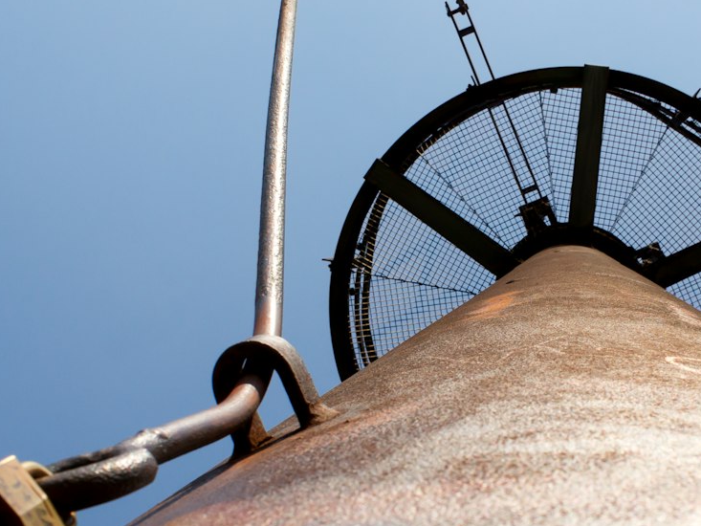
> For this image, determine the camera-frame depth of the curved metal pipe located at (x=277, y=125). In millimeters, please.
1066 mm.
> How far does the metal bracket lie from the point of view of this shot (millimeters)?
798 mm.
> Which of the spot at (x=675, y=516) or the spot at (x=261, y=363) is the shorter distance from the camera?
The spot at (x=675, y=516).
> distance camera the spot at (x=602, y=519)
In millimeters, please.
554 mm.
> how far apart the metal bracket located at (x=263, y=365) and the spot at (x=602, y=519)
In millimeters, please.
277 mm.
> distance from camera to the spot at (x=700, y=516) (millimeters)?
553 mm.
